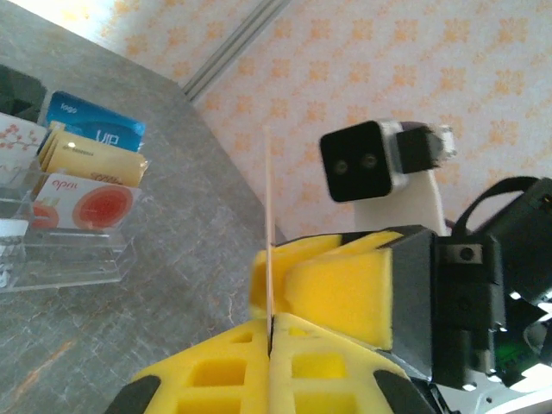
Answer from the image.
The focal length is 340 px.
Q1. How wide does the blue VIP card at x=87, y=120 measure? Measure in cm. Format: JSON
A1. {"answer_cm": 2.9}

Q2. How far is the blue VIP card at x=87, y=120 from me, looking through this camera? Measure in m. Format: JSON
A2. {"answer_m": 0.284}

